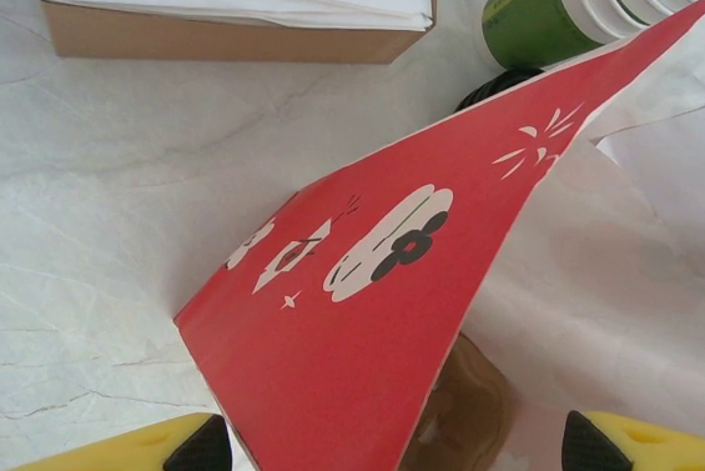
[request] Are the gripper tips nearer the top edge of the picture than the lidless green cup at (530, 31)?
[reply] No
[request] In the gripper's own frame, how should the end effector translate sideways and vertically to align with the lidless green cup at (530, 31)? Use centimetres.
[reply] Right by 9.6 cm, then up by 6.2 cm
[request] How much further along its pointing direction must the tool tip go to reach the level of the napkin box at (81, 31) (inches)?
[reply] Around 7.4 in
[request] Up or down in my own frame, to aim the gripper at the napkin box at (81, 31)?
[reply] Up
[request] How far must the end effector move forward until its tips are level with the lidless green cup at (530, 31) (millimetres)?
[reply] Around 304 mm
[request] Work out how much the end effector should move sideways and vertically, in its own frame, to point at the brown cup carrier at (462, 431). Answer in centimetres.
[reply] Right by 4.8 cm, then down by 18.4 cm
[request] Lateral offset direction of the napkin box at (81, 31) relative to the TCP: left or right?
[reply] Left
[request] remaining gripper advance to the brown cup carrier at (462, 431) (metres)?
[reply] Around 0.179 m
